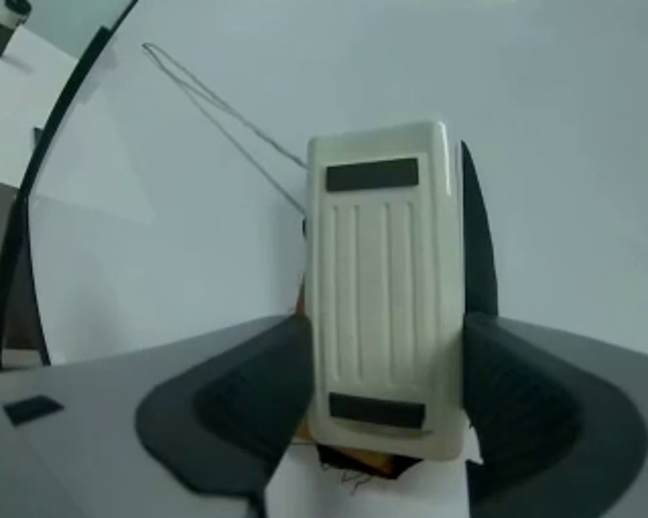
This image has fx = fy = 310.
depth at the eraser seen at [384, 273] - 0.095 m
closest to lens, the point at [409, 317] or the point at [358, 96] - the point at [409, 317]
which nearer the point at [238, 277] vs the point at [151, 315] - the point at [238, 277]
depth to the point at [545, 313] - 0.091 m
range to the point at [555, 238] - 0.089 m
